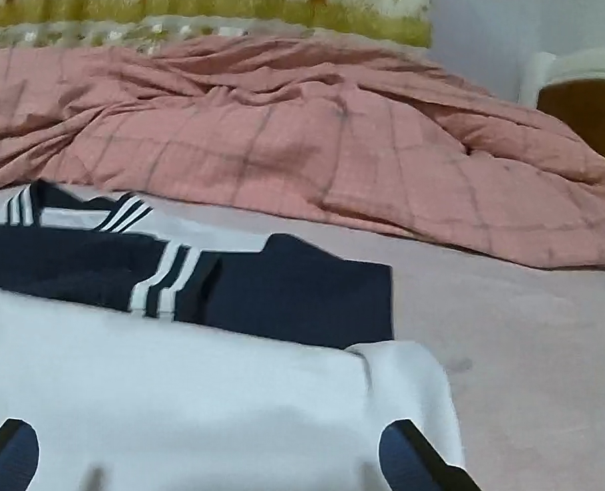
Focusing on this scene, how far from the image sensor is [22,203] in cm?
40.4

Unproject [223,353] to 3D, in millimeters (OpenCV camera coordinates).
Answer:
(-37, 52, 188)

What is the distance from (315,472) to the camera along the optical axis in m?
0.14

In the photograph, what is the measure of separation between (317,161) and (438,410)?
396 mm

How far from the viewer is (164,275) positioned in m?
0.31

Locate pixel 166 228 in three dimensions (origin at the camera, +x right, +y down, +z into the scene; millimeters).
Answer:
(-140, -19, 411)

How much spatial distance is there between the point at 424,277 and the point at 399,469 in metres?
0.34

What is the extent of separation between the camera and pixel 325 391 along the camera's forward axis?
179 millimetres

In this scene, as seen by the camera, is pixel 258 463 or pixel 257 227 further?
pixel 257 227

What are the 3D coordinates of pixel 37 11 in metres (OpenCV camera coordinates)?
(-0.653, -0.675, 0.806)

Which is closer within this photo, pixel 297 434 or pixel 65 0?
pixel 297 434

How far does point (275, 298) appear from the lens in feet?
1.05

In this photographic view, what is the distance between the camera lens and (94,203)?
457 millimetres

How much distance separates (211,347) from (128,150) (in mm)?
431

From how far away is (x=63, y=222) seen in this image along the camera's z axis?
0.40 metres

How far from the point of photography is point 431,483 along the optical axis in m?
0.08

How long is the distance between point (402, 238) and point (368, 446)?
372 millimetres

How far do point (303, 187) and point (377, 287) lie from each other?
0.21m

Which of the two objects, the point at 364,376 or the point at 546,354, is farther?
the point at 546,354

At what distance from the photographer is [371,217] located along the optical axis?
0.50 meters

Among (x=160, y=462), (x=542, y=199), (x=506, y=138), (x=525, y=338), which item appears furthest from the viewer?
(x=506, y=138)

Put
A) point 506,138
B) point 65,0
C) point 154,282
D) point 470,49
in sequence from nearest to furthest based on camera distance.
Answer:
point 154,282 → point 506,138 → point 65,0 → point 470,49

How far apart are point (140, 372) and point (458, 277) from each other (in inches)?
14.34
